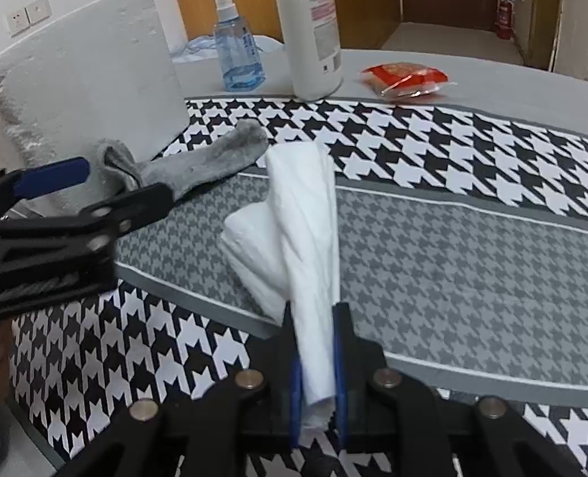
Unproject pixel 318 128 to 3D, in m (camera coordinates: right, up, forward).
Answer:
(0.021, 0.094, 0.283)

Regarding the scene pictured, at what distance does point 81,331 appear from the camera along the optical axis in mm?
182

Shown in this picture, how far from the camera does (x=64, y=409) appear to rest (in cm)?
14.6

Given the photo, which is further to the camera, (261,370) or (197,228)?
(197,228)

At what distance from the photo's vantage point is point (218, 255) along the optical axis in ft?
0.672

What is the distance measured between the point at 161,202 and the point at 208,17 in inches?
62.81

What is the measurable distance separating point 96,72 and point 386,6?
10.187 ft

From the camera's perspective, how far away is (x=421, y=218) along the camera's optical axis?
0.194 m

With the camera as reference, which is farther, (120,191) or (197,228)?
(120,191)

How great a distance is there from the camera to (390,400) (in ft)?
0.227

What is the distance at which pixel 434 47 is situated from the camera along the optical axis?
2377 mm

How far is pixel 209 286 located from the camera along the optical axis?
190 millimetres

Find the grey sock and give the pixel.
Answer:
(192, 168)

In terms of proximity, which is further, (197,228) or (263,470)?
(197,228)

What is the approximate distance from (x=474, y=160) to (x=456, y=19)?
12.104ft

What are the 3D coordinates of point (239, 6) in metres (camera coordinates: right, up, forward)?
(-0.255, 1.006, 1.242)

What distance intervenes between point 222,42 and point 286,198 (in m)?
0.300

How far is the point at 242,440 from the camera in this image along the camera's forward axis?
0.211 ft
